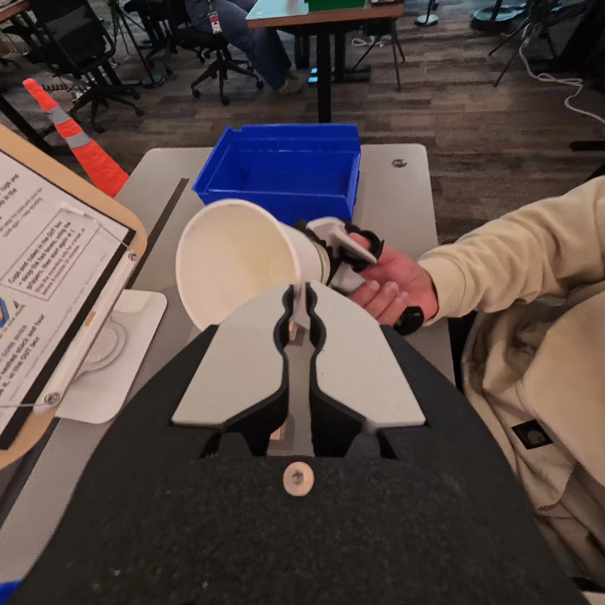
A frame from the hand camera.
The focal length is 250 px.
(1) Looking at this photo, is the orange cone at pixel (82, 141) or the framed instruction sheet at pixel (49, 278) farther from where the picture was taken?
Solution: The orange cone
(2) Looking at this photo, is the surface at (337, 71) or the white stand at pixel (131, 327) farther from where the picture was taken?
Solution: The surface at (337, 71)
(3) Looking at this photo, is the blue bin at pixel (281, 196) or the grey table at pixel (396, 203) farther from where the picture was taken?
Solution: The grey table
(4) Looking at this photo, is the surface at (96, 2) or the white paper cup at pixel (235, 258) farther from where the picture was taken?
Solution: The surface at (96, 2)
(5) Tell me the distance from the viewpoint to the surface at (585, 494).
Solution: 35 centimetres
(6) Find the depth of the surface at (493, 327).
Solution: 47 centimetres
